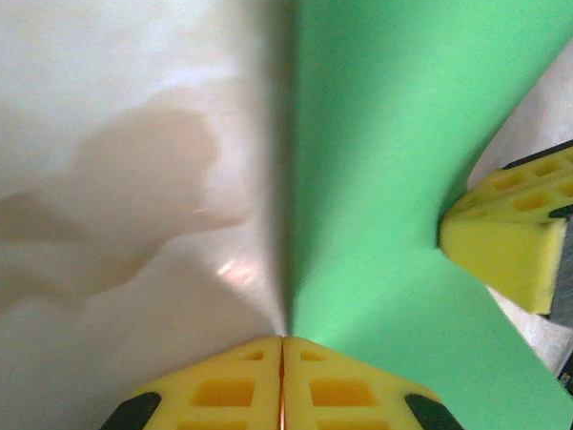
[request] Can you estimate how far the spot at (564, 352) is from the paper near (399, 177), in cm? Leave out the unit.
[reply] 38.4
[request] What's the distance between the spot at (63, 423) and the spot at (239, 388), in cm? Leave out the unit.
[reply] 3.1
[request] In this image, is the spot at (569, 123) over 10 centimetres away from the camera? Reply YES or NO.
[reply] YES.
